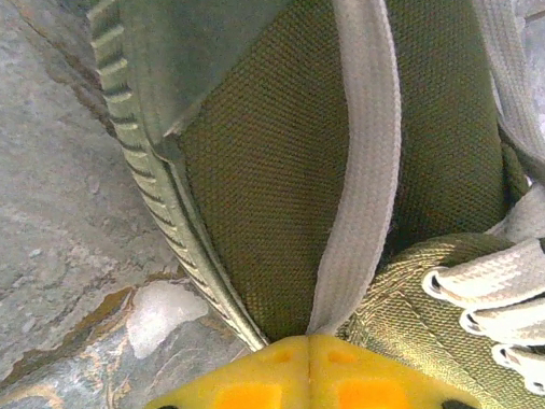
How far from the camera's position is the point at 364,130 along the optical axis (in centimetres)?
8.8

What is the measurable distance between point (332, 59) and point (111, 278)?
0.069 metres

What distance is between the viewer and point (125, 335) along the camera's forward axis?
104 mm

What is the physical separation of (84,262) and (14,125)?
1.23 inches

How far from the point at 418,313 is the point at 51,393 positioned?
0.087 m

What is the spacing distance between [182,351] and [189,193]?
0.055 metres

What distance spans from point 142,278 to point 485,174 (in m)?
0.088

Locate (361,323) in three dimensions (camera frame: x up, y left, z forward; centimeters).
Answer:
(-3.1, -2.3, 11.0)

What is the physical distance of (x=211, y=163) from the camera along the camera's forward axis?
0.267 feet

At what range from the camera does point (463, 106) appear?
3.85 inches

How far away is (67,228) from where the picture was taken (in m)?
0.091

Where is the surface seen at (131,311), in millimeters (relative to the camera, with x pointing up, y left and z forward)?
(-26, 34, 103)

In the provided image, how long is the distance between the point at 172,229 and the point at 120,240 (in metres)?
0.022

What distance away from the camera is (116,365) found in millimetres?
104

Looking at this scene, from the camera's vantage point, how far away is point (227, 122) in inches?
3.20

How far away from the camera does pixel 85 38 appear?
8.7cm

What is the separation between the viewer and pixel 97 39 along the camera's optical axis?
77 mm

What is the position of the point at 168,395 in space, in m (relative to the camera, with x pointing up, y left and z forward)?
(-0.031, 0.017, 0.069)

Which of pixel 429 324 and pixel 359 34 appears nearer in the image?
pixel 359 34
